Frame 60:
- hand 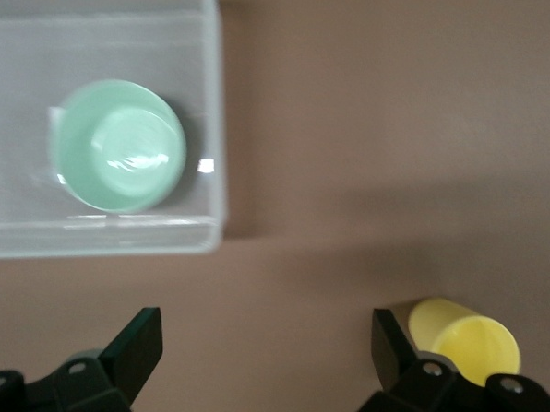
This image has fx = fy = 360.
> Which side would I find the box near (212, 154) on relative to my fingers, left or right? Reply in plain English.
For alignment with the box near (212, 154), the direction of travel is left.
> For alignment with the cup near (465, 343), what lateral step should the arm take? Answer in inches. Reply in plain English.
With respect to the gripper tips, the lateral displacement of the cup near (465, 343) is 7.3 inches right.
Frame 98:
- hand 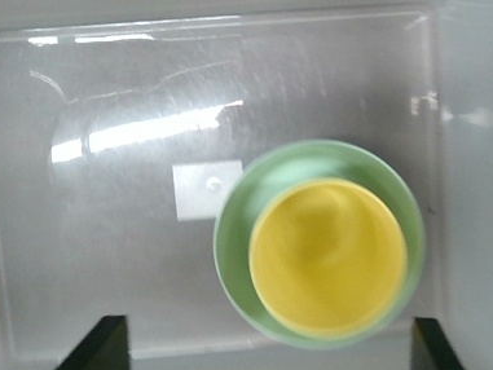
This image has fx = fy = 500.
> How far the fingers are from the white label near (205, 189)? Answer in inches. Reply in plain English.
The white label near (205, 189) is located 7.0 inches from the end effector's fingertips.
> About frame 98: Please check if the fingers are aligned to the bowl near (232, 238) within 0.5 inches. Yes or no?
no
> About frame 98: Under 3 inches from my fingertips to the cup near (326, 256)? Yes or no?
no
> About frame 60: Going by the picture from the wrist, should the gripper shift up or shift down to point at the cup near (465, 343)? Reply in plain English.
To point straight at the cup near (465, 343), the robot's hand shifts in its camera picture down.
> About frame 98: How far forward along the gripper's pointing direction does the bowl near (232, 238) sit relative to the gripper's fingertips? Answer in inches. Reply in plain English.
Along the tool axis, the bowl near (232, 238) sits beyond the tool tip by 4.6 inches.
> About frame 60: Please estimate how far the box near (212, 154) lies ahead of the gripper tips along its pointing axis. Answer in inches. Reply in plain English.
For the fingertips to be even with the box near (212, 154), the arm must advance 8.6 inches.
